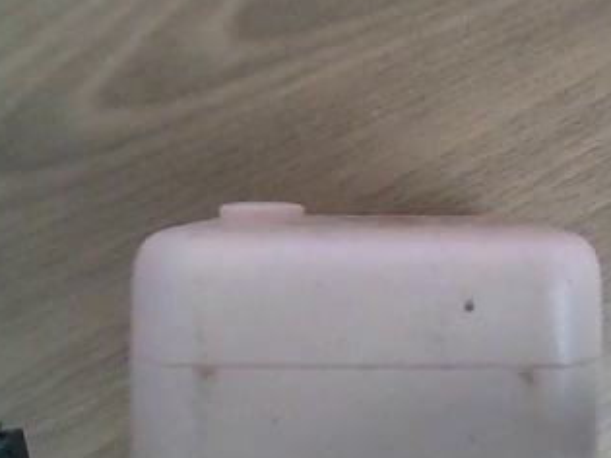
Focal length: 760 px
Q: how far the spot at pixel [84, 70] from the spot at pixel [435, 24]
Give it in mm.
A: 66 millimeters.
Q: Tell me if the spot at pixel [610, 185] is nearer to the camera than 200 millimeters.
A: Yes.
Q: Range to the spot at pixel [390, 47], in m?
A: 0.140 meters.
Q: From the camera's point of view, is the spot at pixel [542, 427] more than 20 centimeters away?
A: No.
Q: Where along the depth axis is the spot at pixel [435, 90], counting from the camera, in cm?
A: 14.0 centimeters.
